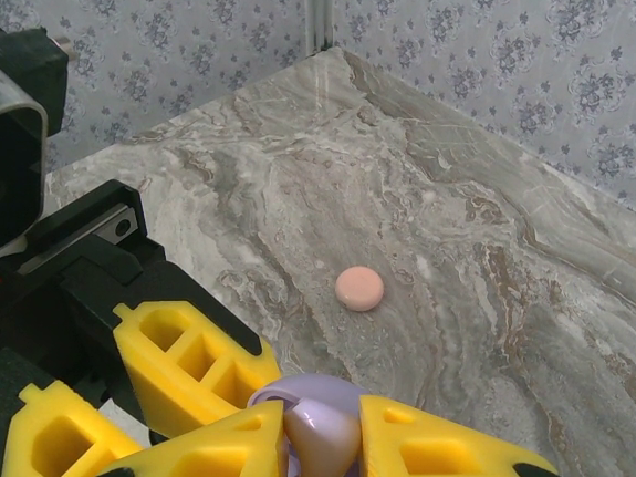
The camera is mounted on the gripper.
**If a robot asked for the item further left, in the camera's view, chose wrongly, which did it take, the pink disc or the marble?**
The marble

**To tow the marble farther from the pink disc, which way should the robot drag it, left or right?**
Right

